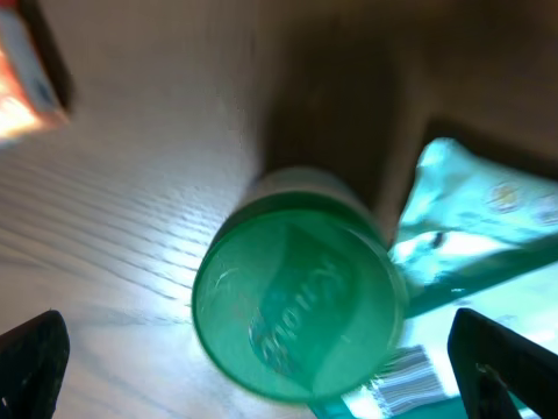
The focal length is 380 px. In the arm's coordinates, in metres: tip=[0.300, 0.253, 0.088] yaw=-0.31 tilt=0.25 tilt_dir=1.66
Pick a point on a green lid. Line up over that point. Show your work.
Green lid: pixel (299, 295)
Going straight down, the gripper lands at: (259, 312)
Offset right in the image: about 0.012 m
Offset up in the image: about 0.006 m
Image right, in the arm's axes = (cos(yaw), sin(yaw)) = (cos(-0.31), sin(-0.31)) = (0.952, -0.305)
Image up, in the arm's axes = (-sin(yaw), cos(yaw)) = (0.305, 0.952)
Move = offset right * image right + offset up * image up = 0.012 * (0.952, -0.305) + 0.006 * (0.305, 0.952) = (0.013, 0.002) m
Goal = tip + move = (0.300, 0.253) + (0.013, 0.002) = (0.313, 0.255) m
Distance to move = sqrt(0.013^2 + 0.002^2) = 0.013 m
Lined up already (within 0.02 m)? 0.013 < 0.02, so yes
